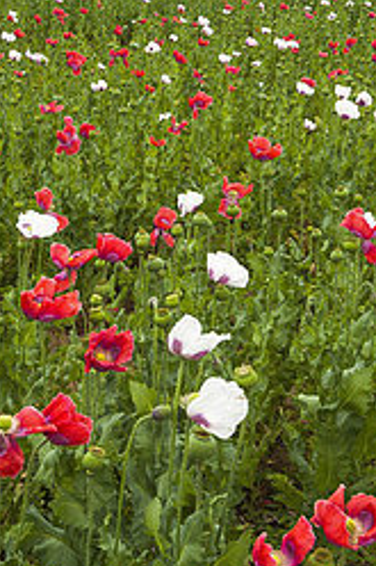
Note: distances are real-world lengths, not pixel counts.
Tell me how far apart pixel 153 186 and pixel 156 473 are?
10.2 feet

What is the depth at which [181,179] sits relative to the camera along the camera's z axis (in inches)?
225

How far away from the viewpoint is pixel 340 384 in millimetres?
3025

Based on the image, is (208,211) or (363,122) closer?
(208,211)

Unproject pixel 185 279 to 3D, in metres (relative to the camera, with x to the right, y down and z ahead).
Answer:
(-0.01, -0.02, 3.96)

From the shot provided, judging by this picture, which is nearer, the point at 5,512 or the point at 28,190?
the point at 5,512

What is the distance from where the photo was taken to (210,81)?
26.9ft

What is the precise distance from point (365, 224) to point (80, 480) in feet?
4.92

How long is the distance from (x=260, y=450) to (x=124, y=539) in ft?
4.01

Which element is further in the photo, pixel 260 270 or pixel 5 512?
pixel 260 270

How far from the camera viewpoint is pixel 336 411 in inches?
113

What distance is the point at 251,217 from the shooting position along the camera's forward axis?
5.73 m

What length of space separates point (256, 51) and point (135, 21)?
6.08 ft

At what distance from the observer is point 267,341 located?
3.54 m

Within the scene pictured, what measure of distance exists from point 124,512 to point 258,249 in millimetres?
2629

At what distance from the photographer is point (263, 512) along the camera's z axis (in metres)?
3.34

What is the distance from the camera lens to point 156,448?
2.36m

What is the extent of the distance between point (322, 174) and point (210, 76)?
2.80 meters

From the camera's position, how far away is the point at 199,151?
610cm

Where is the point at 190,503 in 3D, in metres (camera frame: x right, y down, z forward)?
(0.00, 0.65, 2.71)

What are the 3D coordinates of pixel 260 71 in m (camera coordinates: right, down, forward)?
(0.73, -2.13, 9.05)

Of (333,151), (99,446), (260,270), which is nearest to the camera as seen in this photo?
(99,446)

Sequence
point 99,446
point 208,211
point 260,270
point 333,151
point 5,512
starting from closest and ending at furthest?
point 99,446, point 5,512, point 260,270, point 208,211, point 333,151
